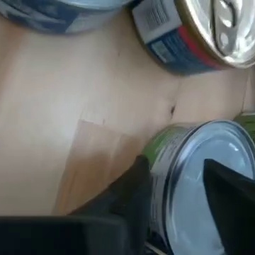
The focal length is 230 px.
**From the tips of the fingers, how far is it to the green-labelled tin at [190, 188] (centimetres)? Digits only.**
1.3

